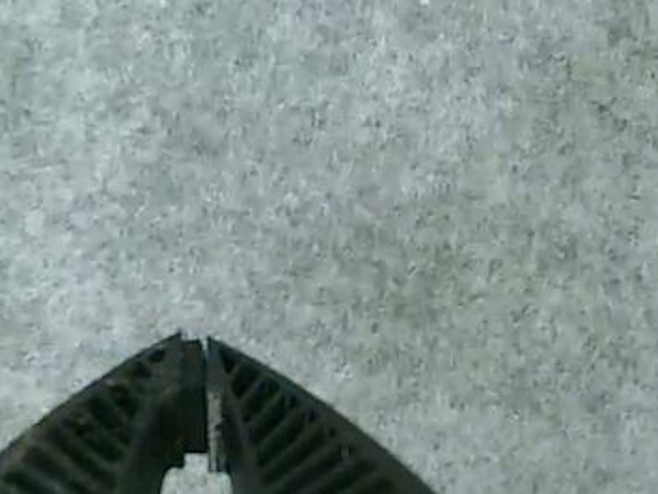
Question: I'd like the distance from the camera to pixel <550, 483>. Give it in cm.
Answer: Approximately 20.4 centimeters.

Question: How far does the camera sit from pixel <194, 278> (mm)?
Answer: Approximately 178 millimeters.

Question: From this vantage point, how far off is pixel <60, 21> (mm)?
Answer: Approximately 169 millimeters.

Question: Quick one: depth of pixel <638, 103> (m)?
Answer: Approximately 0.212 meters.

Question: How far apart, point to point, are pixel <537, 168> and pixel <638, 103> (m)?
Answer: Approximately 0.031 meters.

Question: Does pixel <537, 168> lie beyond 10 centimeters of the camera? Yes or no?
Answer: Yes.

